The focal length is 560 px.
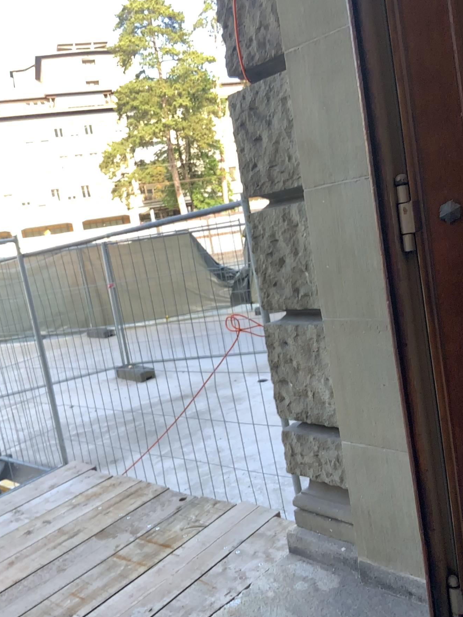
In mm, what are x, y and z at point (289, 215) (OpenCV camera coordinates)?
(245, -390, 2342)

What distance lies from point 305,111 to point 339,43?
277 mm

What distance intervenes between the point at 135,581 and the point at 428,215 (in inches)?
83.2

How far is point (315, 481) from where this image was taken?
2542mm

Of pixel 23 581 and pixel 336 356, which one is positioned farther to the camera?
pixel 23 581

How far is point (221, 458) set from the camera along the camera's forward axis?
467cm

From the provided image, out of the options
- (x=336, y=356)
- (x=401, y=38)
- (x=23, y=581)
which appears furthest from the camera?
(x=23, y=581)

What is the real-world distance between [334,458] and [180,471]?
2.43 metres

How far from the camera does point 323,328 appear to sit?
229 cm

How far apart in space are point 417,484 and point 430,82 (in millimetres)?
1360

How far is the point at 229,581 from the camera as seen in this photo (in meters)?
2.52

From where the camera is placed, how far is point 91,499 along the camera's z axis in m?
3.61

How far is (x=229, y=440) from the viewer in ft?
16.5

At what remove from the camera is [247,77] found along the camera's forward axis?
2.28 meters

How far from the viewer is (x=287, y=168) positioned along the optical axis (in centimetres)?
229

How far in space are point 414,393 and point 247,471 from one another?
2.75m

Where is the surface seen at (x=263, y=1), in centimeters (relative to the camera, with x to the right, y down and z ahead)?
(13, -120, 215)

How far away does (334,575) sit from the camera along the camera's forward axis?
2.42 meters

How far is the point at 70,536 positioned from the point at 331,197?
7.88ft

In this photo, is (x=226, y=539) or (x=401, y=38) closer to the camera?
(x=401, y=38)

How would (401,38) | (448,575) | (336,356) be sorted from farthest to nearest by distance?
(336,356) → (448,575) → (401,38)

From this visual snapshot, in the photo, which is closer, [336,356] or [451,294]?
[451,294]

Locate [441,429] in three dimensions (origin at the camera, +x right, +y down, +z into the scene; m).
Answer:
(0.67, 0.38, 1.78)
